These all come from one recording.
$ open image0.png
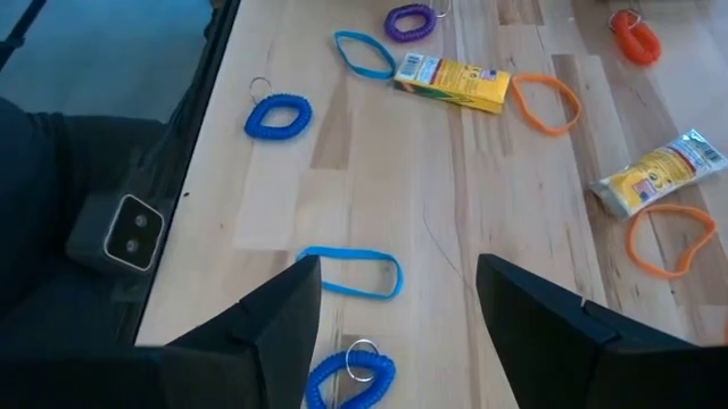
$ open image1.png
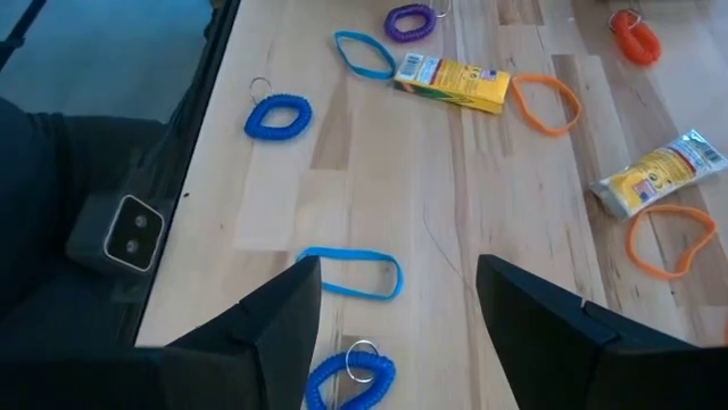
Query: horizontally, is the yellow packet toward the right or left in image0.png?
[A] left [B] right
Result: B
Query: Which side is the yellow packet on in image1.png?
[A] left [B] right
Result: B
